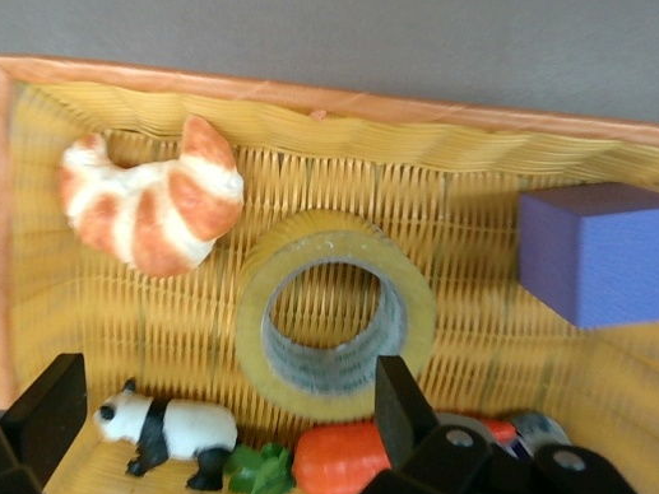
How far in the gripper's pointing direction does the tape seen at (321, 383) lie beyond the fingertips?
12.3 cm
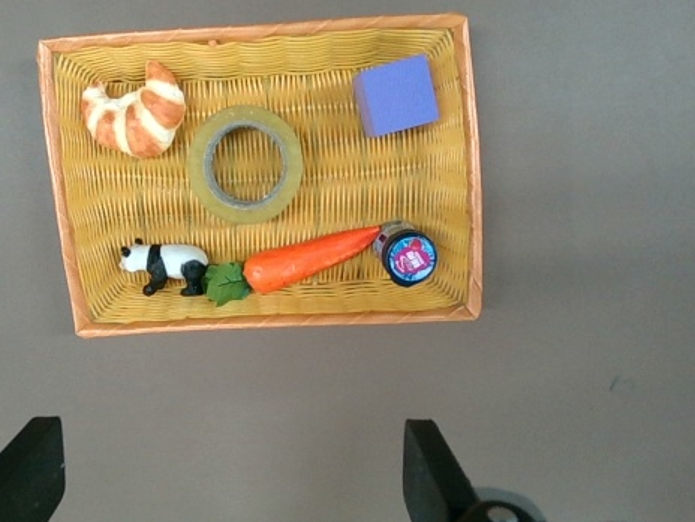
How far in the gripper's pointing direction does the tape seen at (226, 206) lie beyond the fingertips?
40.6 cm
